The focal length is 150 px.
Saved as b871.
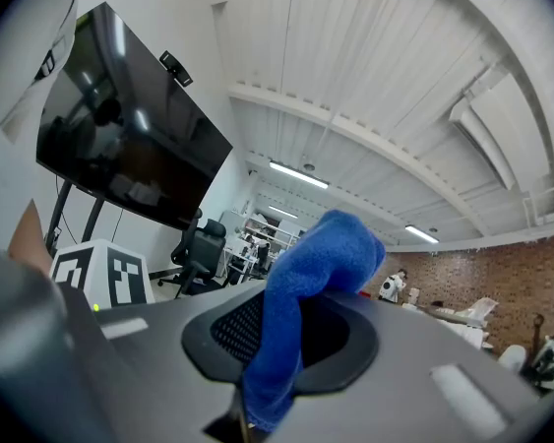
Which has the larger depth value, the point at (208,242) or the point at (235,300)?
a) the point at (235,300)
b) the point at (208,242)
b

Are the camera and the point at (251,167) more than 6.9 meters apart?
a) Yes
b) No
b

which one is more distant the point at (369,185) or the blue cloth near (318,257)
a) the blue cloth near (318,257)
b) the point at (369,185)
b

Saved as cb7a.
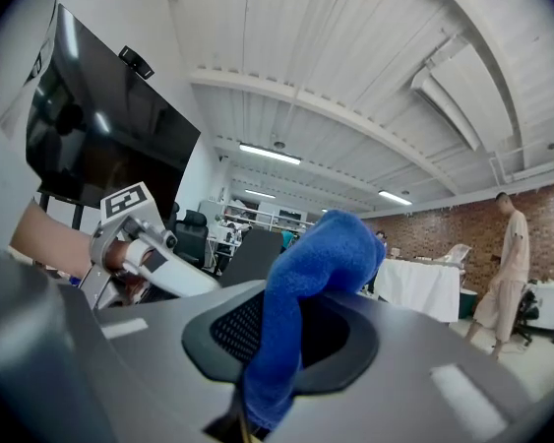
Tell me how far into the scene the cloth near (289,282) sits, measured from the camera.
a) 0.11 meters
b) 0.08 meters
b

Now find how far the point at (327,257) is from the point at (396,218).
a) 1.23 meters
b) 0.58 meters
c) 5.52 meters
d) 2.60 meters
c

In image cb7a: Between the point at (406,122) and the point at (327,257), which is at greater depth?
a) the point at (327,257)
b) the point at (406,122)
b

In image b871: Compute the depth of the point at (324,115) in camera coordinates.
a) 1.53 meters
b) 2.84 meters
a

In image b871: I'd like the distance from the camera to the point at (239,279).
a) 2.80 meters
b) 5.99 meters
a

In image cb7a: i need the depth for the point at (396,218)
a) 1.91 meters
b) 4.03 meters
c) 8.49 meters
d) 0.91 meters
b

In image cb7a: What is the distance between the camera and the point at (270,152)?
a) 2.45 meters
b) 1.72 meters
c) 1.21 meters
a

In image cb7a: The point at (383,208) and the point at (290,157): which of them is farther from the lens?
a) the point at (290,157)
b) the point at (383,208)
b

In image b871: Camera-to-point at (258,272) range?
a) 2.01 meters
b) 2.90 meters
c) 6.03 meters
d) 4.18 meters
d

